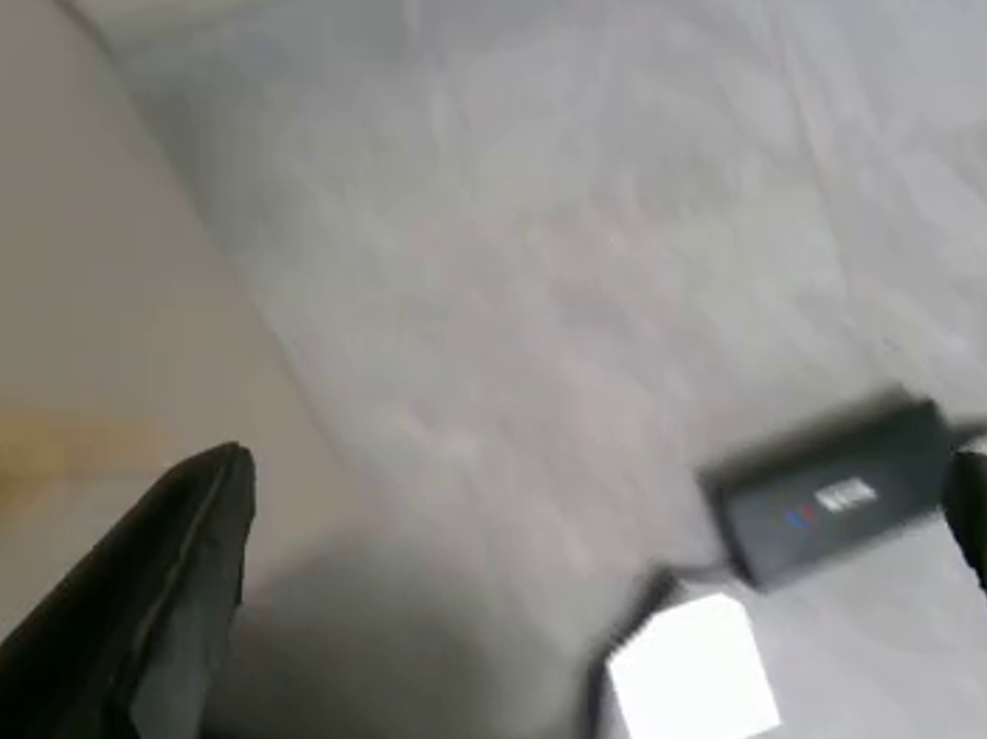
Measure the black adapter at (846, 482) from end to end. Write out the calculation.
Actual span ~ 20.7 cm
Opposite edges: (724, 535), (954, 436)
Span in pixels = sqrt((954 - 724)**2 + (535 - 436)**2) = 250 px
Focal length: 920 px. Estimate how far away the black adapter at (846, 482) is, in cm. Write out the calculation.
Depth = focal length * actual span / span in pixels = 920 * 20.7 / 250 = 76.2 cm
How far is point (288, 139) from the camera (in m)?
0.738
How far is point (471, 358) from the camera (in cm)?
75.0
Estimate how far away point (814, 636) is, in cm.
78.6
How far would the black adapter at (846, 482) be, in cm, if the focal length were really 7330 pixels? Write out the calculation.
Depth = focal length * actual span / span in pixels = 7330 * 20.7 / 250 = 606.9 cm
